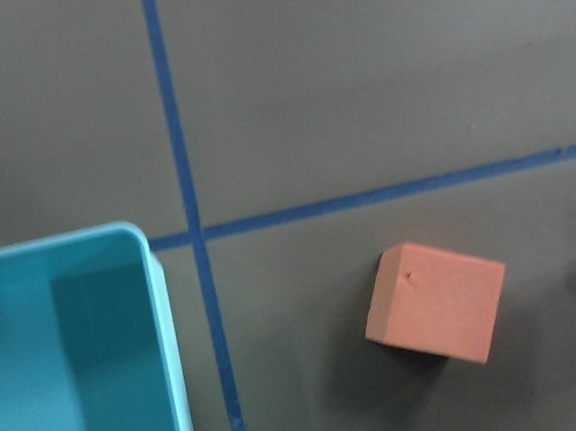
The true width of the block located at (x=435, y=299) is 7.7 cm.
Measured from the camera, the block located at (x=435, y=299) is 32.8 cm away.
